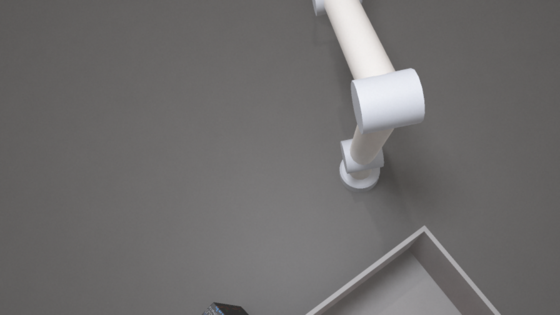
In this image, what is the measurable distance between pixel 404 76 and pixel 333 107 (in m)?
0.479

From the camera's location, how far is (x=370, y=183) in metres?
0.820

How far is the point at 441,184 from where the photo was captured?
836 mm

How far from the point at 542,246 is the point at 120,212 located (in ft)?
2.585

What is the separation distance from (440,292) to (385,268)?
9.8cm

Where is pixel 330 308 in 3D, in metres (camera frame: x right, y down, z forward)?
(0.089, 0.264, 0.784)

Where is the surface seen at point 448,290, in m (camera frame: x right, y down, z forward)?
(0.276, 0.219, 0.735)

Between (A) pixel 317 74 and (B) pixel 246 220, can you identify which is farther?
(A) pixel 317 74

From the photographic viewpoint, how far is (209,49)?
1.007 metres

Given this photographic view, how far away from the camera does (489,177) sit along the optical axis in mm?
830

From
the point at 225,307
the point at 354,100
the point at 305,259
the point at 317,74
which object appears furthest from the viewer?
the point at 317,74

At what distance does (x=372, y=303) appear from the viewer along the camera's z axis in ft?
2.552

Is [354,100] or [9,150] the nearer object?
[354,100]

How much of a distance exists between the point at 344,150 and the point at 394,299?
27.6 cm

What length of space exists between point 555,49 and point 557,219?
1.151 ft

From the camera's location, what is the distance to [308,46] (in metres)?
0.976

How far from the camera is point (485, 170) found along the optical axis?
835mm

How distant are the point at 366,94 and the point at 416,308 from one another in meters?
0.483

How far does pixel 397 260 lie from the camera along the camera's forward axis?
797mm

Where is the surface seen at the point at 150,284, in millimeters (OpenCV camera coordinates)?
(-244, 239, 841)

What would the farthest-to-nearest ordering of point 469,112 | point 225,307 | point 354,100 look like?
point 469,112, point 225,307, point 354,100

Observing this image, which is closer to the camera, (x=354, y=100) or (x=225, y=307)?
(x=354, y=100)

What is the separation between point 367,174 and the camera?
0.805 metres
